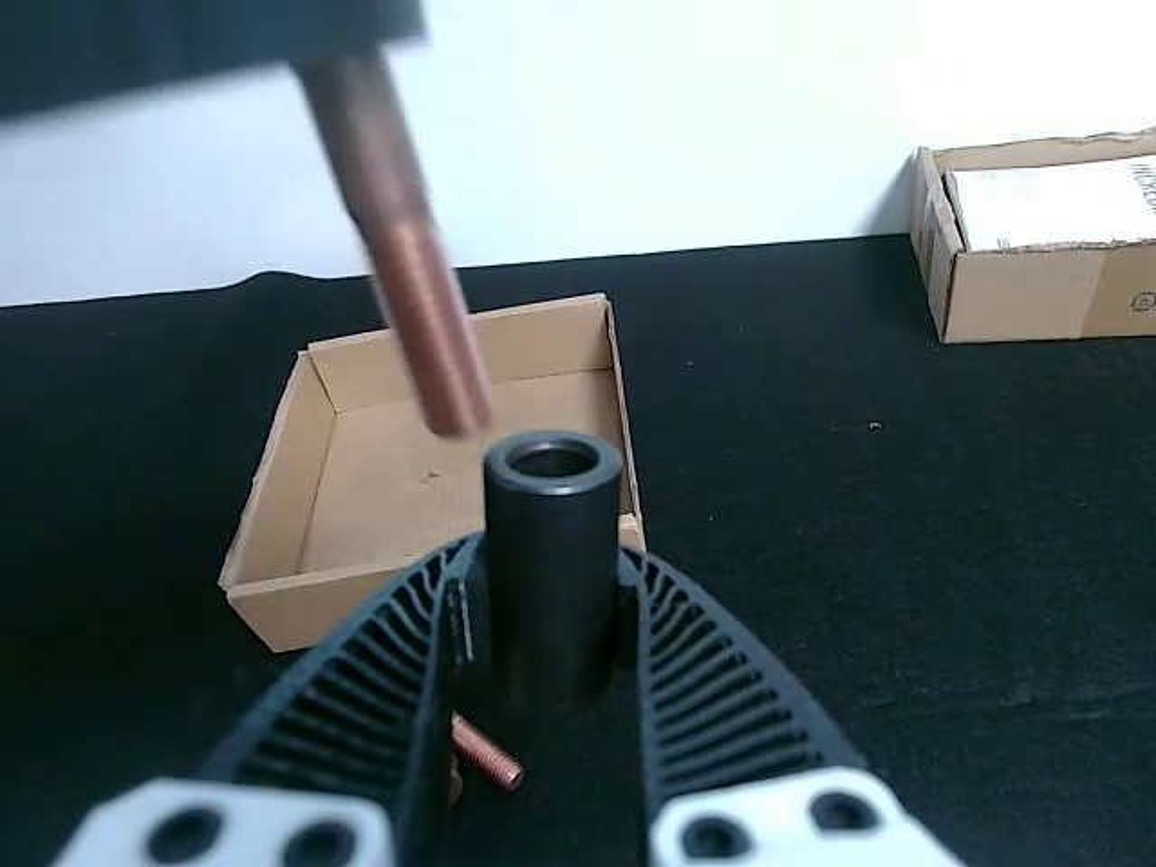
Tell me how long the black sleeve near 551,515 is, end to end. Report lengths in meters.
roughly 0.040 meters
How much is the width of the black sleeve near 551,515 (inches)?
roughly 0.7 inches
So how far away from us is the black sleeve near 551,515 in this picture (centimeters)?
roughly 10.9 centimeters
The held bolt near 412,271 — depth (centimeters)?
roughly 9.2 centimeters
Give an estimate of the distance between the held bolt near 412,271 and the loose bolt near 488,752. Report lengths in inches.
roughly 8.9 inches
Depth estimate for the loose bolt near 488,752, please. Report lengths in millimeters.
roughly 277 millimeters
